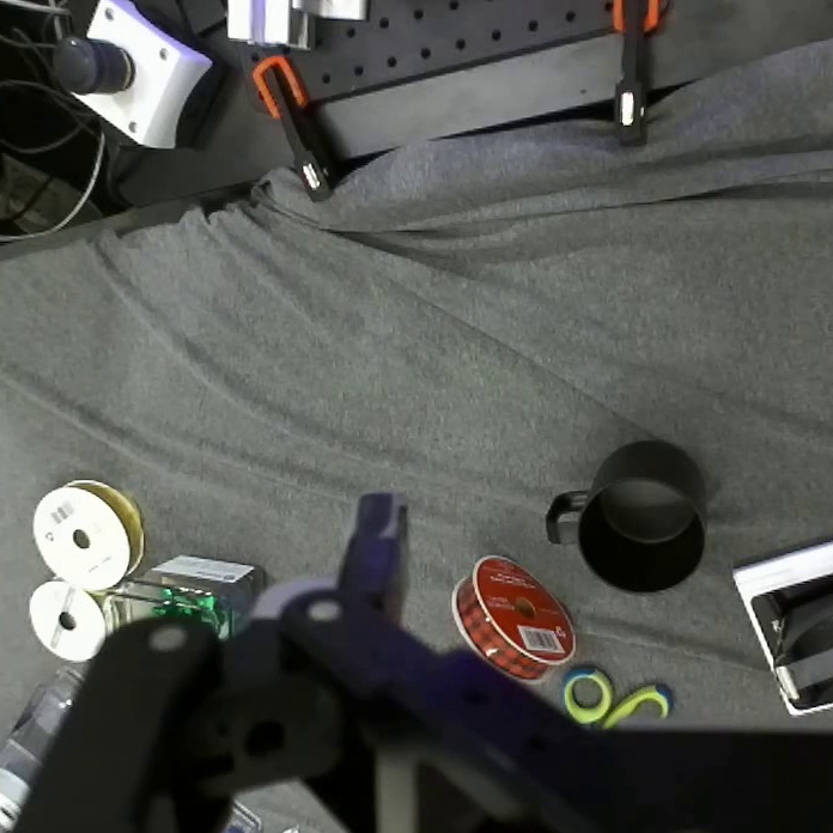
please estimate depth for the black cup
Roughly 647 mm.
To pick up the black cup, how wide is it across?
Best guess: 101 mm.
